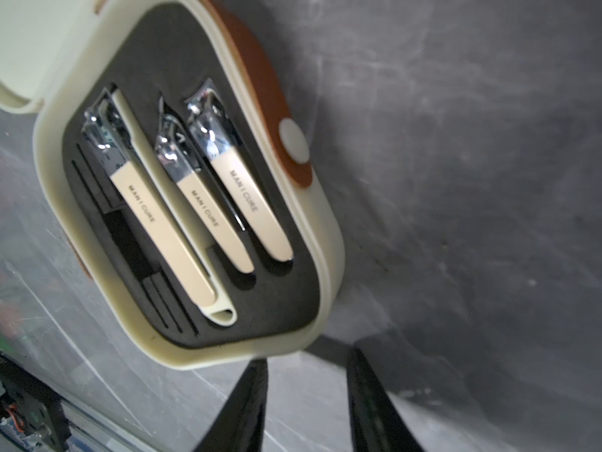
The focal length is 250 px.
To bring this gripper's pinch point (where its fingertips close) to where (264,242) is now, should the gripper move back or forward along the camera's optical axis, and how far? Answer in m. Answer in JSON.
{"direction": "back", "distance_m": 0.020}

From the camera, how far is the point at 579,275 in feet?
0.208

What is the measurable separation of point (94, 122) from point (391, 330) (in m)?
0.116

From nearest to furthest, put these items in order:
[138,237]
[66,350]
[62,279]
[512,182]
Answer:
[512,182]
[138,237]
[62,279]
[66,350]

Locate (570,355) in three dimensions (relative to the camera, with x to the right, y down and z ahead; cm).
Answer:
(7.2, 3.2, 7.0)

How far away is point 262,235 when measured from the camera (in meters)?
0.075

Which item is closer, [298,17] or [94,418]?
[298,17]

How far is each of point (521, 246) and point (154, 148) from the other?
0.105 m

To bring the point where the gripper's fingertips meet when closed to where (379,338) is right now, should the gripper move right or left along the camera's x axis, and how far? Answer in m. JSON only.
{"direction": "right", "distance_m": 0.028}

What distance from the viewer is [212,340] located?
97 mm

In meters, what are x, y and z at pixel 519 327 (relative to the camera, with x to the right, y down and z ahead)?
(0.060, 0.026, 0.072)

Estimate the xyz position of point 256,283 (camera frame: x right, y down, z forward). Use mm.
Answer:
(-14, 17, 80)

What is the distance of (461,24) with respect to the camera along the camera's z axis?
0.186ft

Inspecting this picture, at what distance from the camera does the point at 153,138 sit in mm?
77

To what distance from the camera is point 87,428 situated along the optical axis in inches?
8.78

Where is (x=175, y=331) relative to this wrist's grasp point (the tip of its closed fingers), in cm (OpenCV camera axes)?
(-4.9, -0.9, 0.6)

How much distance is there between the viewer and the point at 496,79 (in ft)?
0.189

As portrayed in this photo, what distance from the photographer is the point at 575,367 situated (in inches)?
2.76

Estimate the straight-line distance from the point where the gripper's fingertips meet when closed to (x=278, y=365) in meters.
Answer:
0.017

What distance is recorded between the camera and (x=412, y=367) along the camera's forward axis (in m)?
0.087

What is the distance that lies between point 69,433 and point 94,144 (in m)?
0.307

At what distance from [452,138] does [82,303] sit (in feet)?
0.693

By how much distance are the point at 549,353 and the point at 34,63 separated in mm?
182

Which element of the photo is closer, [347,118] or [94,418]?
[347,118]

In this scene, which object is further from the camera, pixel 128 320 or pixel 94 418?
pixel 94 418

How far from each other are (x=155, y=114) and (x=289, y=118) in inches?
1.58

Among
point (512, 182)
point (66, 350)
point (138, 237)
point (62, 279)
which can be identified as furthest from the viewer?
point (66, 350)
